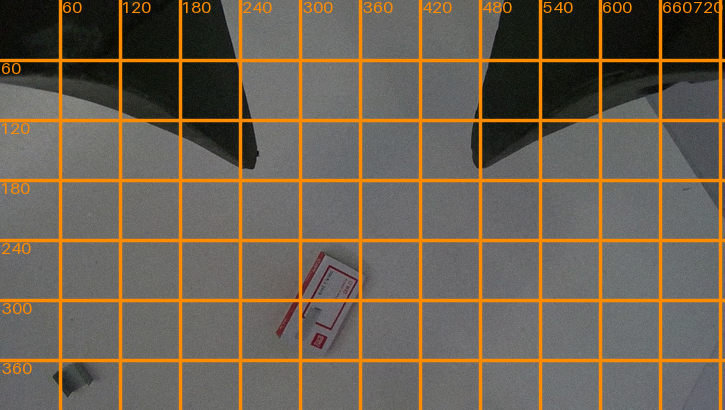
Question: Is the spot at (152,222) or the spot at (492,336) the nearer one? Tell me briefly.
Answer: the spot at (152,222)

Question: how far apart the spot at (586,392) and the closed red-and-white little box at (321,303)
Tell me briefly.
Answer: The distance is about 311 mm.

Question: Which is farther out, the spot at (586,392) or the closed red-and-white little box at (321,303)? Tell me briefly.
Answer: That would be the spot at (586,392).

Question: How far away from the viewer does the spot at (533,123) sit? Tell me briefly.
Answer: About 97 mm from the camera.

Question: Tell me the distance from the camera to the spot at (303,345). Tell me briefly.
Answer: The spot at (303,345) sits about 273 mm away.

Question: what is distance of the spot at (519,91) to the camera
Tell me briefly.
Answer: About 104 mm from the camera.

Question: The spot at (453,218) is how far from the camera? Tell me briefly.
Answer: About 317 mm.

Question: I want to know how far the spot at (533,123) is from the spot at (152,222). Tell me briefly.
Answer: I'd say 234 mm.

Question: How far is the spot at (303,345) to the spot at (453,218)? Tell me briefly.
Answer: It comes to 160 mm.

